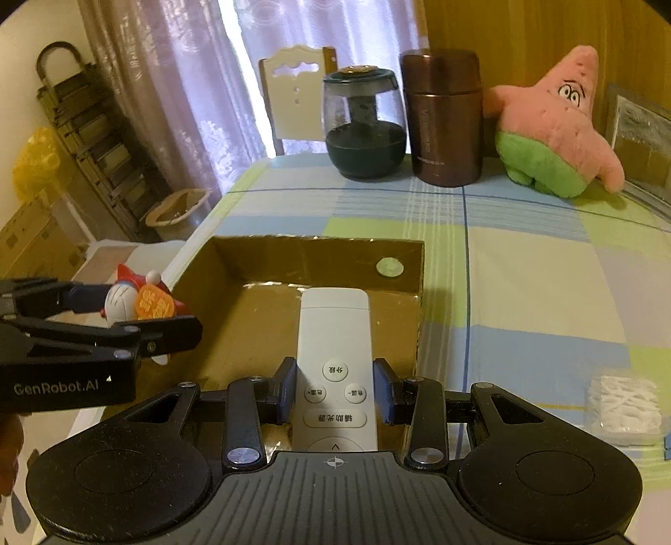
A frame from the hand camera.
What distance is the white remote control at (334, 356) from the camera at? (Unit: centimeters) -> 13.9 cm
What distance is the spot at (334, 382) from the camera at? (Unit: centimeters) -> 13.1 cm
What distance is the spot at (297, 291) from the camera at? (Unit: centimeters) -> 31.9 cm
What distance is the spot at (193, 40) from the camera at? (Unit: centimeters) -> 103.3 cm
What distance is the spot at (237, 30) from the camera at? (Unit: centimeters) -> 98.7 cm
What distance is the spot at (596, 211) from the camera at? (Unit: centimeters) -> 31.8 cm
